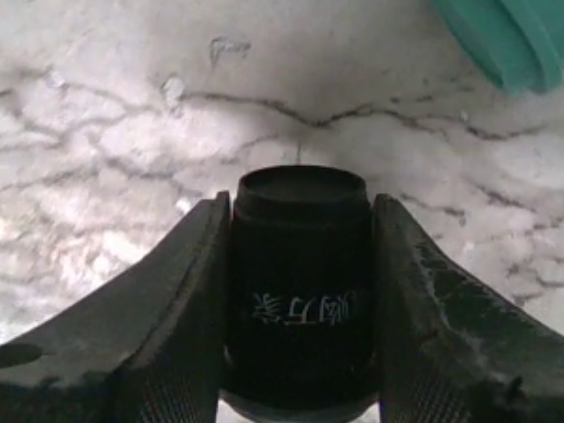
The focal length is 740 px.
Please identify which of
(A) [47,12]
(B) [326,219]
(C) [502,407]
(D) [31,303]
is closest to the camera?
(C) [502,407]

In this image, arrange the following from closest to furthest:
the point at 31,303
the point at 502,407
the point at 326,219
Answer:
the point at 502,407 → the point at 326,219 → the point at 31,303

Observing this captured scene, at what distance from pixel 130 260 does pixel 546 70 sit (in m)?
0.109

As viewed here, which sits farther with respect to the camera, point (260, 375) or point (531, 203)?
point (531, 203)

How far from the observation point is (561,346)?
3.07 inches

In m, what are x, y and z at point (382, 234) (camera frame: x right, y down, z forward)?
(0.018, 0.004, 0.131)

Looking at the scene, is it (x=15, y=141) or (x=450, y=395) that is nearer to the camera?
(x=450, y=395)

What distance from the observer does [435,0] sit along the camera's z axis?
0.477ft

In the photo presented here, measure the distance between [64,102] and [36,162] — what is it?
1.7cm

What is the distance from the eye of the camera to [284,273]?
12.9 cm

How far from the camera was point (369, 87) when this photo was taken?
0.534 ft

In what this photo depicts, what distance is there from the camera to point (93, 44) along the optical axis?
163 millimetres

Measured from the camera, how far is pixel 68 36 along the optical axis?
163 mm

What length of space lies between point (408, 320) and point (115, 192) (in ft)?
0.329

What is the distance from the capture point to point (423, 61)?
15.9 centimetres

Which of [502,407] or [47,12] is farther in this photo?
[47,12]

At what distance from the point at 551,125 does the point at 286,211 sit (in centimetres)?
7.2

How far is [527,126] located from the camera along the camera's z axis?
0.164 metres

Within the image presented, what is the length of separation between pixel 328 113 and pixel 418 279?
0.237 ft

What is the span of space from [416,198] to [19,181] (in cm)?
9.5

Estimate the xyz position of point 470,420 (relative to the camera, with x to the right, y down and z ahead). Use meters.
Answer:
(0.016, 0.018, 0.066)

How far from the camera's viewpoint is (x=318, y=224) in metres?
0.127

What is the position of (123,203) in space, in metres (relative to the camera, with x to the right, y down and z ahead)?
(-0.038, -0.002, 0.180)
